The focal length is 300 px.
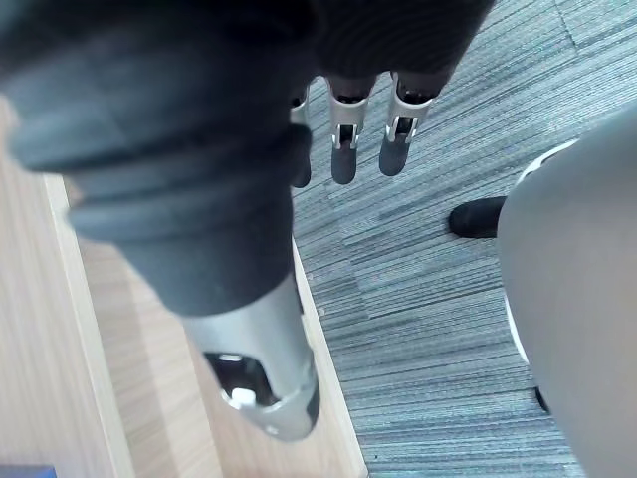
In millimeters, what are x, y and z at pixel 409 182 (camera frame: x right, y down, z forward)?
(197, -132, 589)

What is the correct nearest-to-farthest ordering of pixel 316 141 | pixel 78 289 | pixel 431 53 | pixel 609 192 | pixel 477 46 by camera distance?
1. pixel 431 53
2. pixel 609 192
3. pixel 78 289
4. pixel 477 46
5. pixel 316 141

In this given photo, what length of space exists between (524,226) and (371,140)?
0.539 meters

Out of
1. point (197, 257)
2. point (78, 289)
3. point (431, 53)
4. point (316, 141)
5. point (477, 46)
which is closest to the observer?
point (197, 257)

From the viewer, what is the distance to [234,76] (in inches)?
1.79

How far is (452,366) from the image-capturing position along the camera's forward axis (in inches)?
22.59

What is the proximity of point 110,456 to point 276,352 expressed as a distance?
33.4 cm

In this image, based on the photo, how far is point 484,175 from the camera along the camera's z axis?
53.2 centimetres

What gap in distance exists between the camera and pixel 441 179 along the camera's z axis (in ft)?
1.849

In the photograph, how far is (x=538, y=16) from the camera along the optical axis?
0.476 m

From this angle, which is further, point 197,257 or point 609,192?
point 609,192

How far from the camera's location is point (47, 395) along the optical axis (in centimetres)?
33.0

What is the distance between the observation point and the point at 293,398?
70 millimetres

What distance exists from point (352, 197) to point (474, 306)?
0.313 m

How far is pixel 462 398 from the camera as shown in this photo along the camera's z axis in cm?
56.9

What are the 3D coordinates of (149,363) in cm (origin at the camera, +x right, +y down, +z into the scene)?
(-36.2, 25.9, 69.1)

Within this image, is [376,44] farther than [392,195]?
No

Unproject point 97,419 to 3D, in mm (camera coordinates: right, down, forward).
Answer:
(-204, 164, 291)

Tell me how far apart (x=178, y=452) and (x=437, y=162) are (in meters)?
0.819

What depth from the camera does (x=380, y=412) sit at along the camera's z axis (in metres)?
0.641

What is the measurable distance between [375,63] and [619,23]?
25.51 inches

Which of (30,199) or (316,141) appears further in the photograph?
(316,141)

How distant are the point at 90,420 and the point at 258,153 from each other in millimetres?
369
